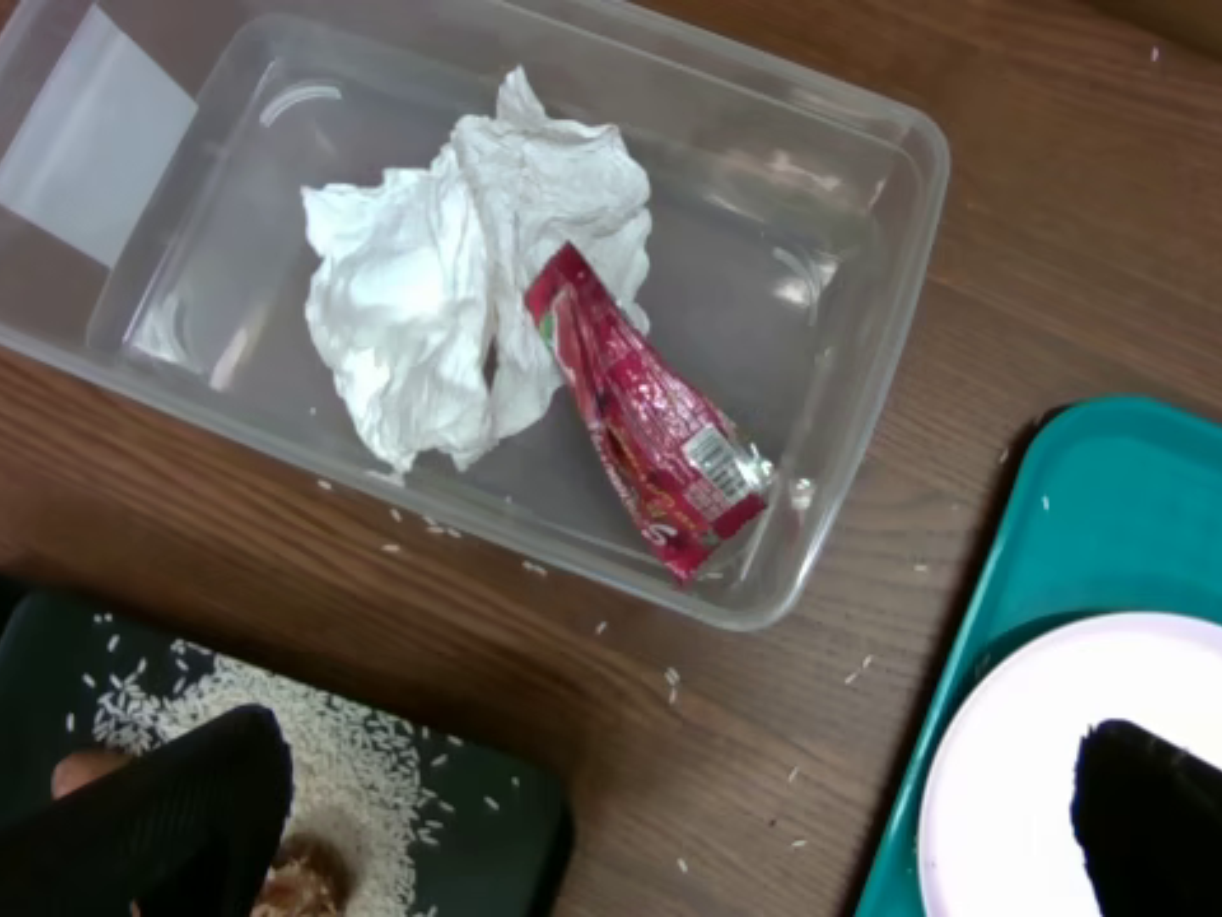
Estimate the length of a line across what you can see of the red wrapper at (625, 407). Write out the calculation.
Actual span ≈ 13.1 cm
Edge pixels: (528, 290), (732, 535)
Span in pixels = √((732 − 528)² + (535 − 290)²) = 319 px
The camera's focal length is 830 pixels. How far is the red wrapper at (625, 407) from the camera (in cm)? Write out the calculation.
Distance = focal length × actual span / span in pixels = 830 × 13.1 / 319 = 34.1 cm
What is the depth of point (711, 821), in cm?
34.1
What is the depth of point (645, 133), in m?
0.37
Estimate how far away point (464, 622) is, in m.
0.35
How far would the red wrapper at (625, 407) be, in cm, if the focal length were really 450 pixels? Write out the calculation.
Distance = focal length × actual span / span in pixels = 450 × 13.1 / 319 = 18.5 cm
